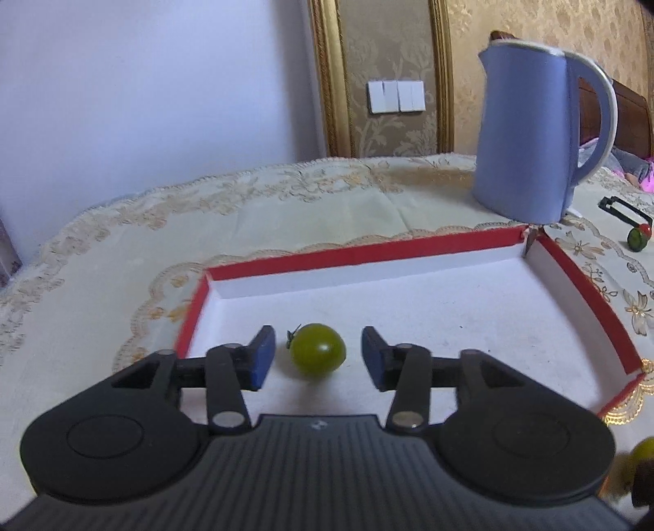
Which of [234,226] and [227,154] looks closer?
[234,226]

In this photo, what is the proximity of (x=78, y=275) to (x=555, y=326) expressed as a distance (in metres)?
0.561

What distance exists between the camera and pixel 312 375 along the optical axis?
185 millimetres

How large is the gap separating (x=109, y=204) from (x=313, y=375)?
0.642 metres

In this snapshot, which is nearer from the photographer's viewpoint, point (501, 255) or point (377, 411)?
point (377, 411)

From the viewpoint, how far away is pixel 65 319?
0.264 m

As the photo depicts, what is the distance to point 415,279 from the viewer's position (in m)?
0.259

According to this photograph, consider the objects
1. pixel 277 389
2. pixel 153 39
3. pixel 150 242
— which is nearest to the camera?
pixel 277 389

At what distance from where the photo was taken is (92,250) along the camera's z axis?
0.394m

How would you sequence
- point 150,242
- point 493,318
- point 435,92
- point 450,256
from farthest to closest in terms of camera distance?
1. point 435,92
2. point 150,242
3. point 450,256
4. point 493,318

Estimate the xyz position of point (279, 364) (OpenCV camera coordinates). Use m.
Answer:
(-0.028, 0.074, 0.204)

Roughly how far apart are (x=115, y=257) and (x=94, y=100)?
63.8cm

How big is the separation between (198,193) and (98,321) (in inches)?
12.21

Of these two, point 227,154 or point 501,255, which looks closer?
point 501,255

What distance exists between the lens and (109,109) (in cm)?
64.6

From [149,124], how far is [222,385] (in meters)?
0.888

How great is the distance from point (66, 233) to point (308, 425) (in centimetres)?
67.7

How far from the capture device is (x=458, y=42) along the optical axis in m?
0.714

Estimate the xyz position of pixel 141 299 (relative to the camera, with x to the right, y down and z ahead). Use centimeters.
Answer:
(-19.0, 4.2, 28.4)

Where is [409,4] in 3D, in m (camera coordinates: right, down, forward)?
(0.251, -0.710, 0.600)

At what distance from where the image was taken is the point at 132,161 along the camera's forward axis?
0.748 metres

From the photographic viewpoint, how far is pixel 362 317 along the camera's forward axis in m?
0.232

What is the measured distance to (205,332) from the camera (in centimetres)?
22.5
